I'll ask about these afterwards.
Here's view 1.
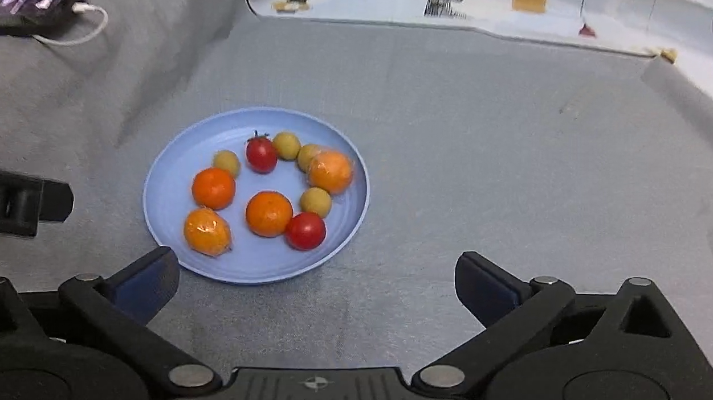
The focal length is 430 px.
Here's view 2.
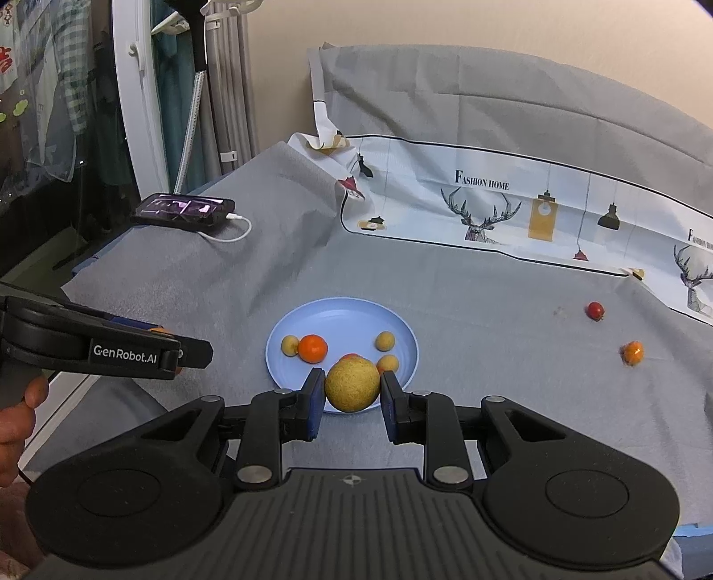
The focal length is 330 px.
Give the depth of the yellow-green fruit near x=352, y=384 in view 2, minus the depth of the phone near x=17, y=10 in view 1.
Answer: -19.9 centimetres
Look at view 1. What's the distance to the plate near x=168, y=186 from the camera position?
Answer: 37.5 centimetres
